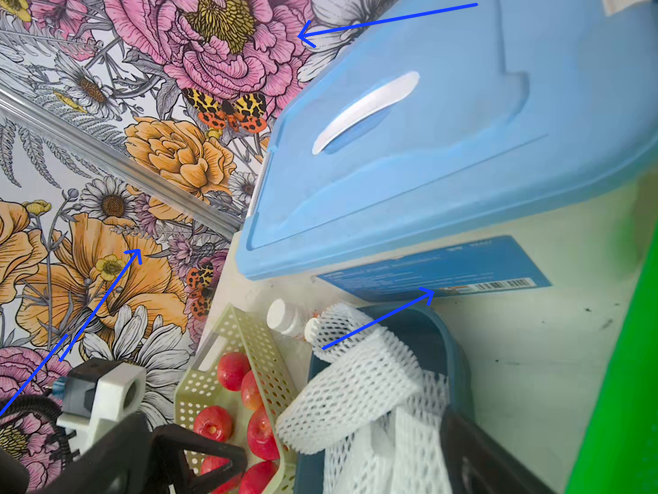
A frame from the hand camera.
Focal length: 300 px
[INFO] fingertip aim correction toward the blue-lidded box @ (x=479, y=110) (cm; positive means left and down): [-10.3, -7.8]
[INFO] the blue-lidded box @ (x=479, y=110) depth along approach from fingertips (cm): 12.5
